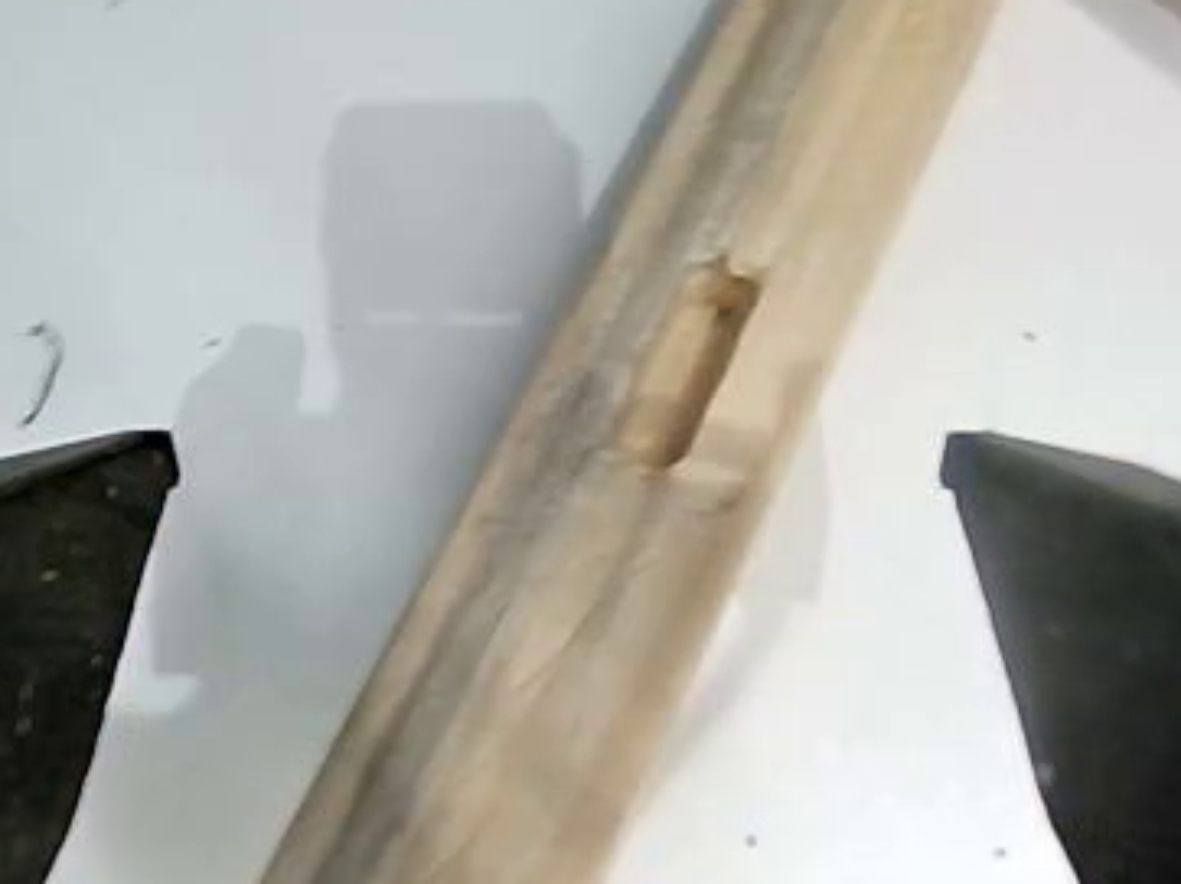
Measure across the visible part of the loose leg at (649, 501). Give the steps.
Real size ≈ 3.9 cm
Opposite edges: (505, 428), (749, 552)
Size in the image = sqrt((749 - 505)^2 + (552 - 428)^2) = 274 px
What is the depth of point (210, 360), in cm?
17.0
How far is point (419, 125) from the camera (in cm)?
17.1
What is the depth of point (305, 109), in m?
0.174
